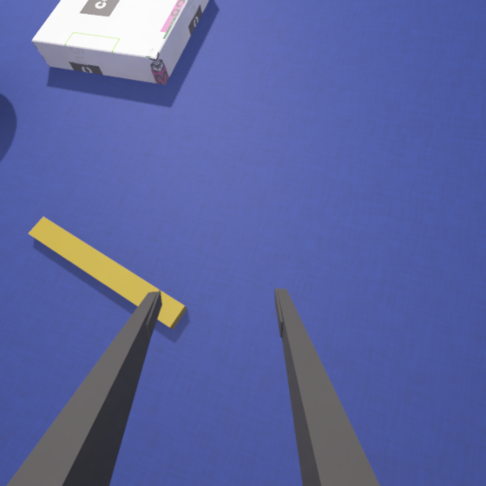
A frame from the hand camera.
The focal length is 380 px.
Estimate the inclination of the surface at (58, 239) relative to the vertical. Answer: about 90°
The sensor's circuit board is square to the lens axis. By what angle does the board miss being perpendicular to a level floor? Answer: about 65°
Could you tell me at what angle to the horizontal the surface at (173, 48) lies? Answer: about 90°
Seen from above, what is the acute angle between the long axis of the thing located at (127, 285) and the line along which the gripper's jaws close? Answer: about 34°
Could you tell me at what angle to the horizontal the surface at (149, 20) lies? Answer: about 0°
